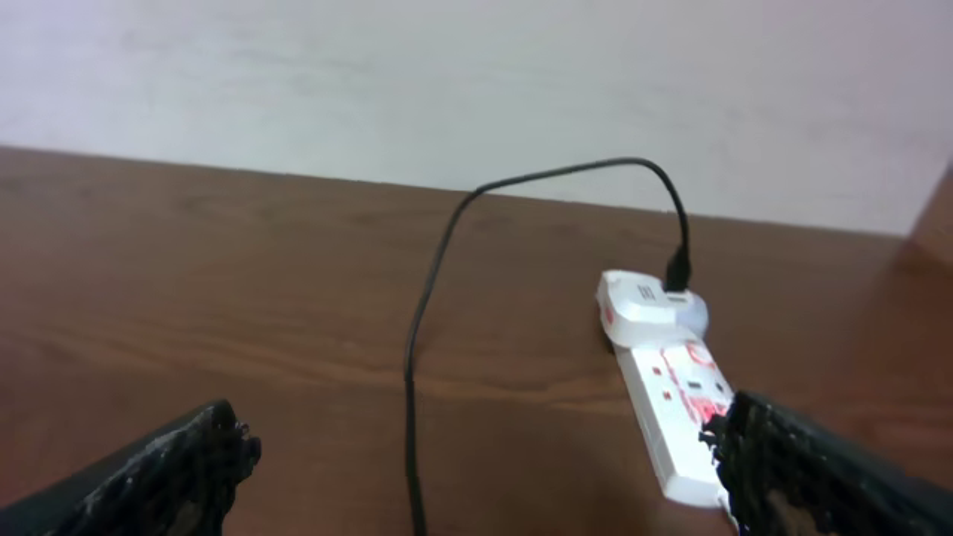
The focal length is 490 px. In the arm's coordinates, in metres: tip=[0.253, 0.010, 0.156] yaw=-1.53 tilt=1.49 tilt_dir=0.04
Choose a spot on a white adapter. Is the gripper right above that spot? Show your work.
White adapter: pixel (652, 304)
Spot straight below the gripper: below the picture
Error right in the picture ≈ 0.133 m
Error up in the picture ≈ 0.220 m
Picture right, in the arm's axes = (cos(yaw), sin(yaw)) = (cos(-1.53), sin(-1.53)) = (0.041, -0.999)
Picture up, in the arm's axes = (-sin(yaw), cos(yaw)) = (0.999, 0.041)
Move = error right × picture right + error up × picture up = 0.133 × (0.041, -0.999) + 0.220 × (0.999, 0.041) = (0.225, -0.124) m
New position = tip + move = (0.253, 0.010) + (0.225, -0.124) = (0.478, -0.114) m
Distance to move = √(0.225² + (-0.124)²) = 0.257 m
Lined up (within 0.02 m)? 0.257 ≥ 0.02, so no
